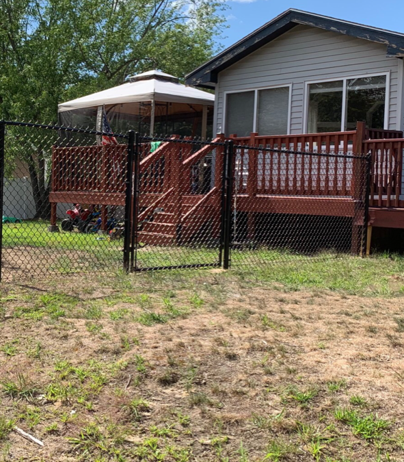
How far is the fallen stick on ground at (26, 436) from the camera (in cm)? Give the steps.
Opposite edges: (13, 427), (43, 445)
Physical size: about 16.8 cm
Apparent size = sqrt((43 - 13)^2 + (445 - 427)^2) = 35 px
Focal length: about 560 px
Depth = focal length * physical size / apparent size = 560 * 16.8 / 35 = 268.8 cm
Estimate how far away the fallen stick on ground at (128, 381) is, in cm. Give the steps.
Opposite edges: (131, 374), (125, 390)
Physical size: about 9.9 cm
Apparent size = sqrt((131 - 125)^2 + (390 - 374)^2) = 17 px
Depth = focal length * physical size / apparent size = 560 * 9.9 / 17 = 326.1 cm
